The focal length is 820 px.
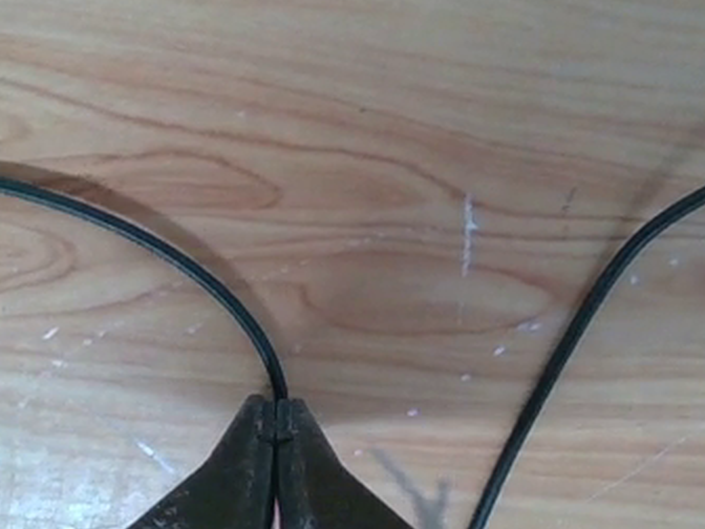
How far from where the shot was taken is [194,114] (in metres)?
0.137

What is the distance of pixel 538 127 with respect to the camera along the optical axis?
0.142 meters

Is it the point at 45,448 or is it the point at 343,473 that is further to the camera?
the point at 45,448

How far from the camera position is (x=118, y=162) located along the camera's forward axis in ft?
0.452

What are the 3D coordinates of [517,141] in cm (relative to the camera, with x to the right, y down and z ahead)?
(2.8, -2.1, 14.2)

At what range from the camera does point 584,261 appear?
0.487 feet

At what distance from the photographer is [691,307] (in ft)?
0.499

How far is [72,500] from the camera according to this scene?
0.154 metres

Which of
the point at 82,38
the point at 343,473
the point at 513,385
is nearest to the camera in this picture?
the point at 343,473

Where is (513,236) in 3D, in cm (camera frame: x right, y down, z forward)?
(2.8, -0.5, 14.6)

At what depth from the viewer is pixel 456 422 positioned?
0.155m

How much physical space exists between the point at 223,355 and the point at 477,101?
0.206 ft

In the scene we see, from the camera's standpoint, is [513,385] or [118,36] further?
[513,385]

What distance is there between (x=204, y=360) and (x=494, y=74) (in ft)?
0.232

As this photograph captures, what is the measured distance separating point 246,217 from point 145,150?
2.1cm

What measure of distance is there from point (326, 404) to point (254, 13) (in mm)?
70

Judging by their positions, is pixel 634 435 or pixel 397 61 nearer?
pixel 397 61

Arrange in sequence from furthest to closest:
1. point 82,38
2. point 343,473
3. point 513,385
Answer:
1. point 513,385
2. point 82,38
3. point 343,473

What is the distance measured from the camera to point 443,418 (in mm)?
154

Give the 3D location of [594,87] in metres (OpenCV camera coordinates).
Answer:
(0.040, -0.029, 0.141)

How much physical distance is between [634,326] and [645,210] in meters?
0.021

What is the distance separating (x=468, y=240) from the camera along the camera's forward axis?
0.146 metres
